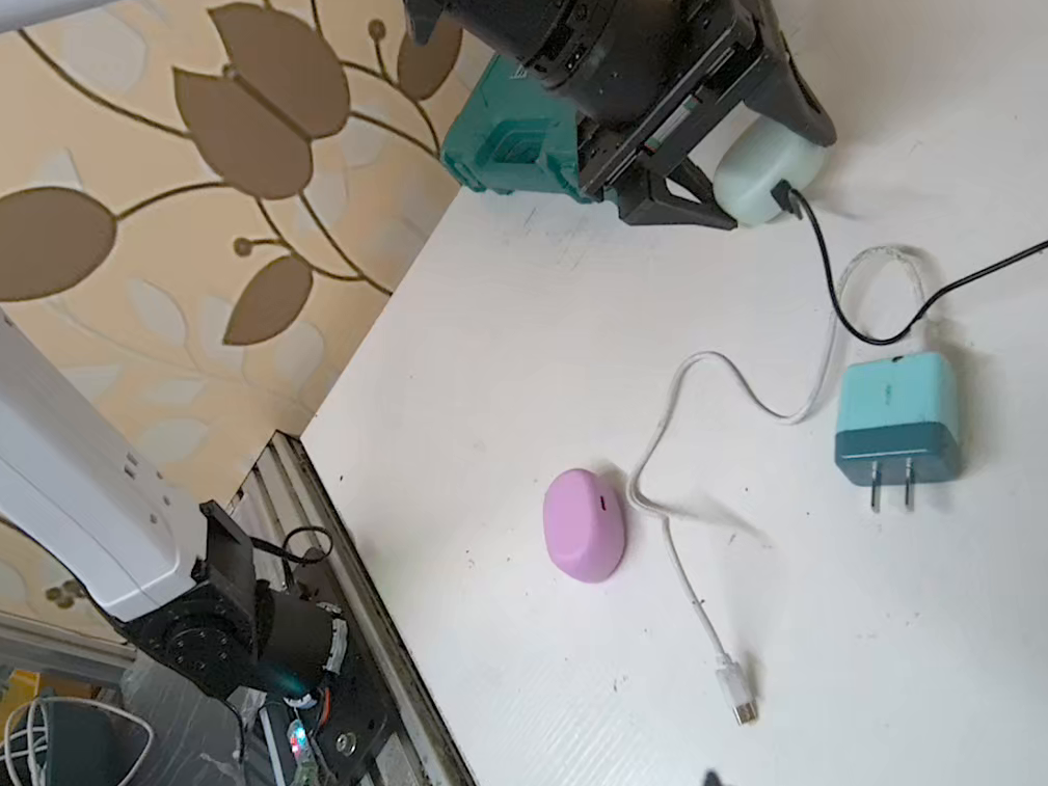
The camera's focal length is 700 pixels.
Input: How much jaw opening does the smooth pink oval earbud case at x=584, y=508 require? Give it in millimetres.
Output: Around 43 mm, I'd say.
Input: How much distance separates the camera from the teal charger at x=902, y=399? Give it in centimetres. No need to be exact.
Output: Maybe 28 cm.
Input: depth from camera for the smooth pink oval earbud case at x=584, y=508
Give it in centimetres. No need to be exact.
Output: Roughly 37 cm.
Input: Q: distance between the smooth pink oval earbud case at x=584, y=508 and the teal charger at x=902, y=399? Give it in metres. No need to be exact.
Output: approx 0.16 m
